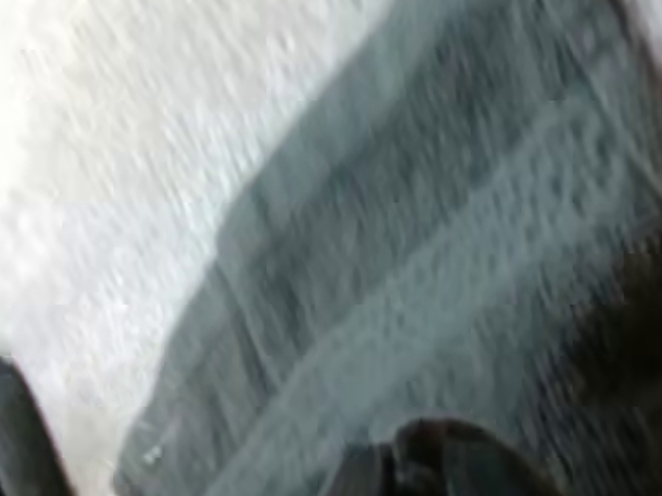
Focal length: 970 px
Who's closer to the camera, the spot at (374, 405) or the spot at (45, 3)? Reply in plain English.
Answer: From the camera's viewpoint, the closer of the spot at (374, 405) and the spot at (45, 3) is the spot at (374, 405).
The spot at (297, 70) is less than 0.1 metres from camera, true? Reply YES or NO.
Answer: NO
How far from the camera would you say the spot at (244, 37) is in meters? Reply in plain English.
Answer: The spot at (244, 37) has a depth from the camera of 0.262 metres.
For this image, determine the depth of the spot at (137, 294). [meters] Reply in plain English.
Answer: Looking through the camera, the spot at (137, 294) is about 0.349 metres away.
